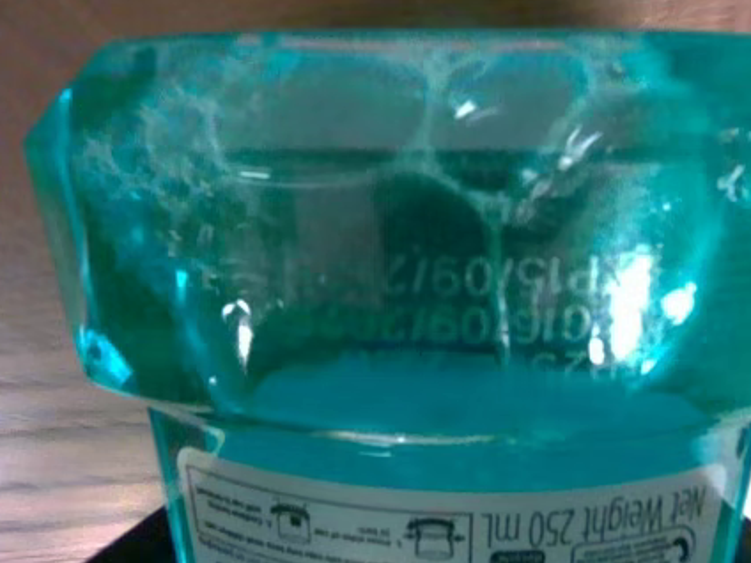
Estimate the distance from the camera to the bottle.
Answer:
The camera is 5.3 centimeters from the bottle.
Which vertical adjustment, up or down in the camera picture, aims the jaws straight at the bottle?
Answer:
Up, in its own frame.
